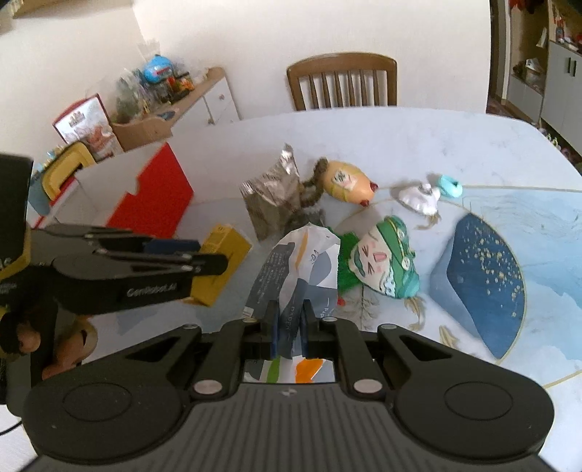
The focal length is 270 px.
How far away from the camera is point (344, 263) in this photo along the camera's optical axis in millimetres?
286

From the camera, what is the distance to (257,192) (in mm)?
272

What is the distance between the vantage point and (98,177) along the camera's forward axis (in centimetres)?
43.0

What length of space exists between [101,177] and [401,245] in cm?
52.1

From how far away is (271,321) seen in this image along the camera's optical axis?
10.4 cm

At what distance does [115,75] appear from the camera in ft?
2.279

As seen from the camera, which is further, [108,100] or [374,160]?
[108,100]

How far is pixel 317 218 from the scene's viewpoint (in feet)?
1.058

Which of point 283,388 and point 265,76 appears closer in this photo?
point 283,388

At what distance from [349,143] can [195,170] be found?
0.973ft

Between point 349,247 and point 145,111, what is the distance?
3.107 ft

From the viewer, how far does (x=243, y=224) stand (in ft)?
1.200

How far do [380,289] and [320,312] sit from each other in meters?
0.130

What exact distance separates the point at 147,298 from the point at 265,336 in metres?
0.077

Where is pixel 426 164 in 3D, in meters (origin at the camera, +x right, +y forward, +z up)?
(0.215, 0.375, 0.122)

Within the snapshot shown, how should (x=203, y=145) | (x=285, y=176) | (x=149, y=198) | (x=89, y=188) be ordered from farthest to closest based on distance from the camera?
(x=203, y=145)
(x=89, y=188)
(x=149, y=198)
(x=285, y=176)

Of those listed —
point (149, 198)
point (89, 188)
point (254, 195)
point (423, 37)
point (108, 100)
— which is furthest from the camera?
point (423, 37)

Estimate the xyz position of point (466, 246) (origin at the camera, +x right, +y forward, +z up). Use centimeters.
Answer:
(20.7, 26.8, -0.4)

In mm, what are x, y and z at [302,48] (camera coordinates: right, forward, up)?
(62, 955, 835)

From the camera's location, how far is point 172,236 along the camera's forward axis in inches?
15.09

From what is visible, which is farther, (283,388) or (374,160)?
(374,160)

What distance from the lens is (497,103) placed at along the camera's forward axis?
1.955 m

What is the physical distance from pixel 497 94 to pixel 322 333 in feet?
10.980
